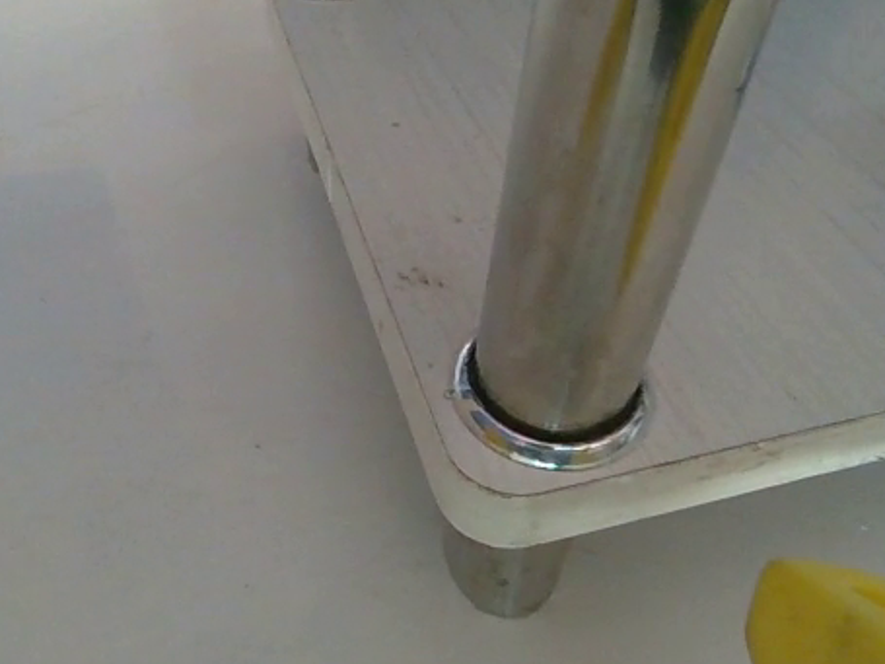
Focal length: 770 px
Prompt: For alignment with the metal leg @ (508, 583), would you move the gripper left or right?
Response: Confirmed: right.

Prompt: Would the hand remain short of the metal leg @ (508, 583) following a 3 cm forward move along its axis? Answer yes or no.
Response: Yes

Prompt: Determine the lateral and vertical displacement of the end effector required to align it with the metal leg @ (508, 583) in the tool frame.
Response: It's 2.9 cm right and 4.0 cm down in the gripper's frame.

